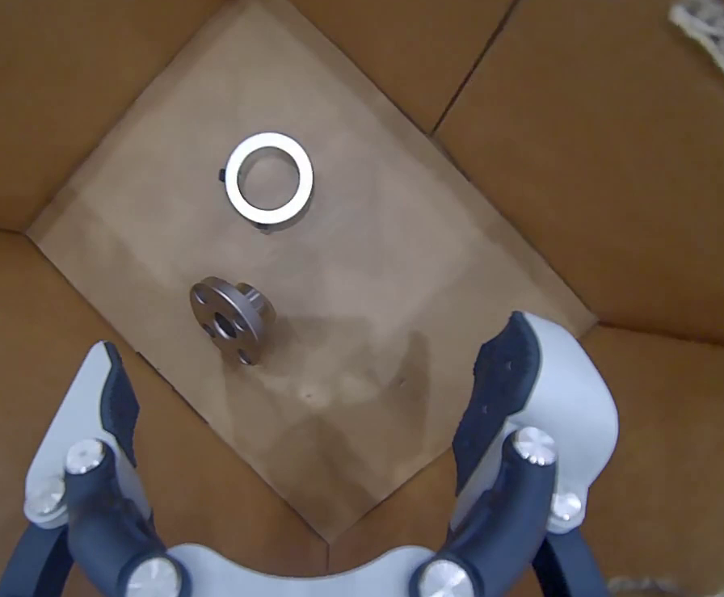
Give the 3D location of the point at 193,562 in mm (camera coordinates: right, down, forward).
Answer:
(-27, 42, 55)

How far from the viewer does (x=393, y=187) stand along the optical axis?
22.9 centimetres

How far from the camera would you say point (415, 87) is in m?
0.199

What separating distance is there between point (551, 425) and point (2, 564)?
0.148 metres

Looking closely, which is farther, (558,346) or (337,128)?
(337,128)

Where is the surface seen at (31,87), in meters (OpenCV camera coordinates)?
(-0.153, -0.100, 0.162)

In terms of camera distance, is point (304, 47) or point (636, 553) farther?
point (304, 47)

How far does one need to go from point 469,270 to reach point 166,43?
0.214 meters

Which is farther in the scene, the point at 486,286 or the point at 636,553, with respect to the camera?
the point at 486,286

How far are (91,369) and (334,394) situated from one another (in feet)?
0.508

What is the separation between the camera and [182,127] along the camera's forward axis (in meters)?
0.221

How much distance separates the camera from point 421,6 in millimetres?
151

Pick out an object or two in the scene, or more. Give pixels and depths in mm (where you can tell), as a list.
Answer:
- flat silver ring (271,182)
- darker grey flanged hub (232,314): 195 mm

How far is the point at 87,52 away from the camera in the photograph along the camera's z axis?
0.173 m

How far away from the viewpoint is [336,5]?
0.628ft

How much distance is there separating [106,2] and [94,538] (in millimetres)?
216

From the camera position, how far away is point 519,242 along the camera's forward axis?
23.5 cm

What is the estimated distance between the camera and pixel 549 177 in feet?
0.573
